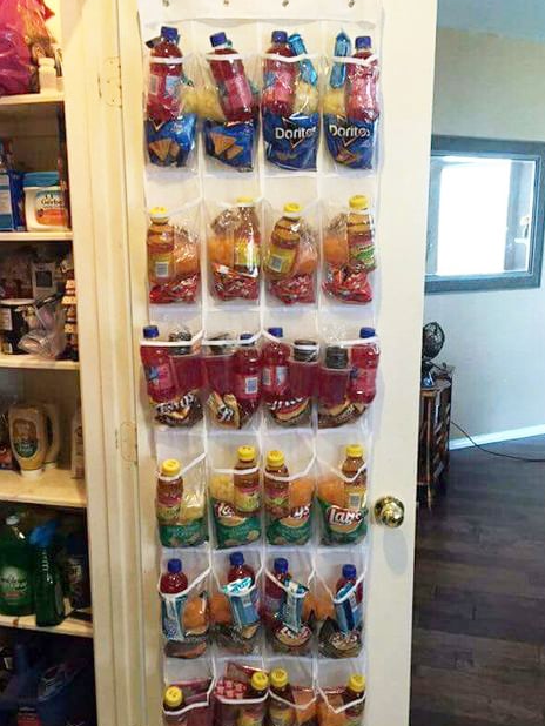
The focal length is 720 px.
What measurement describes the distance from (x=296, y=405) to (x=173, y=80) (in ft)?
2.12

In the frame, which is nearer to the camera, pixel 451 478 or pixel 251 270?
pixel 251 270

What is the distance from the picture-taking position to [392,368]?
1.46 meters

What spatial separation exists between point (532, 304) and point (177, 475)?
12.7 ft

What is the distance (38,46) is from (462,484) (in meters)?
3.26

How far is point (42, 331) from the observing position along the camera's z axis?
68.9 inches

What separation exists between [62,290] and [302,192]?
72 cm

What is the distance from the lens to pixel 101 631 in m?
1.65

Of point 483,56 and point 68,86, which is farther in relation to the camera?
point 483,56

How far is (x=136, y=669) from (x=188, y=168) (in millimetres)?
1113

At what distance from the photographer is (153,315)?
1.45 m

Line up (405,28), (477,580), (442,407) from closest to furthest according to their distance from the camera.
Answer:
(405,28)
(477,580)
(442,407)

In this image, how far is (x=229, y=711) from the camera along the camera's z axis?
154cm

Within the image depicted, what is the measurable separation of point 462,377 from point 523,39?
6.77 ft

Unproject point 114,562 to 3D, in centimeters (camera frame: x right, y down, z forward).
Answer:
(-35, 44, 159)

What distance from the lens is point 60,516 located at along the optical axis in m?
1.96

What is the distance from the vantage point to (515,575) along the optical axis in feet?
10.1

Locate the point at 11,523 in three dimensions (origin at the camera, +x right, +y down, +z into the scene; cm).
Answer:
(-67, 41, 184)

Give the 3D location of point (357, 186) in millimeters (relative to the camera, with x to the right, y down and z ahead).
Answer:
(163, -337, 1389)

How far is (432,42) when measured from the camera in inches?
53.1

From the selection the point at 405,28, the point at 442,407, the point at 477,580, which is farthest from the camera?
the point at 442,407

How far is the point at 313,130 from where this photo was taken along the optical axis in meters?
1.34

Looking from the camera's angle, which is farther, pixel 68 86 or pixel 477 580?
pixel 477 580
